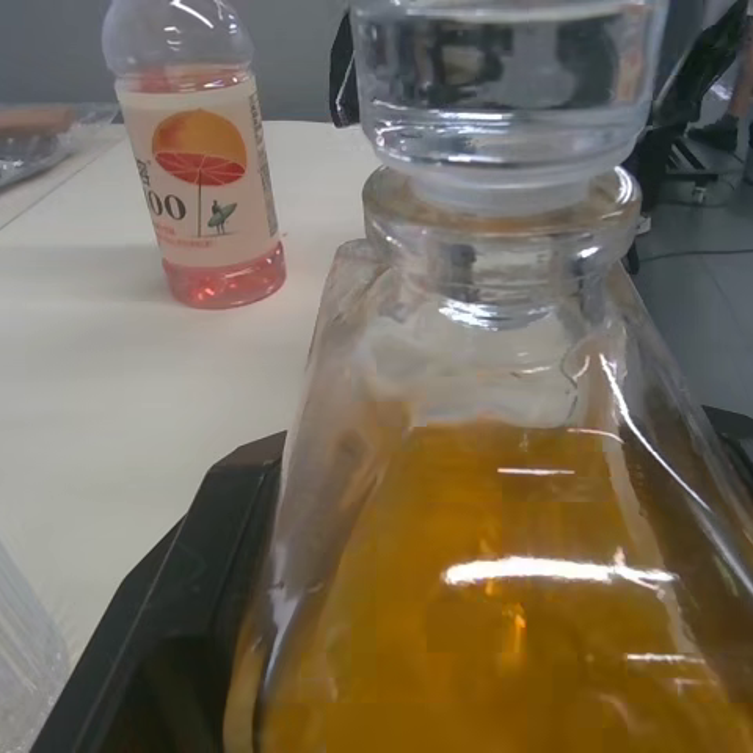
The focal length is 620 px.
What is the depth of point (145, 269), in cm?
35.7
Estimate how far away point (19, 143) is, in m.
0.473
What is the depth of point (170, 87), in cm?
26.9
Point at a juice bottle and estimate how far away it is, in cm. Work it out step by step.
Pixel: (178, 54)
Endpoints: (134, 159), (262, 140)
Apparent size = sqrt((262 - 134)**2 + (159 - 140)**2) = 129 px
True size ~ 6.0 cm
Depth = focal length * true size / apparent size = 620 * 6.0 / 129 = 28.8 cm
